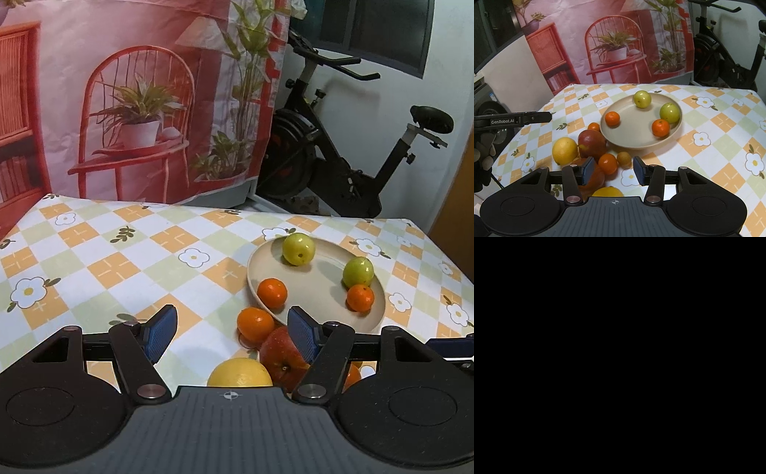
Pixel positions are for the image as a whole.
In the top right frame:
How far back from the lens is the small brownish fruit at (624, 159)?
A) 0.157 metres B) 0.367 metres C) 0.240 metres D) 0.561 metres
C
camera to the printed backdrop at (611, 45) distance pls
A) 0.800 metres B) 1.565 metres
A
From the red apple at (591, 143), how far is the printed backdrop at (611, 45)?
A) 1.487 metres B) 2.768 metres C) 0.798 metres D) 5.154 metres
C
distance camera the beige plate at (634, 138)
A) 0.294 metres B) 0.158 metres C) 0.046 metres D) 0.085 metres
A
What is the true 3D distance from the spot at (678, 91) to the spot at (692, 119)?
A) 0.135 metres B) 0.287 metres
A
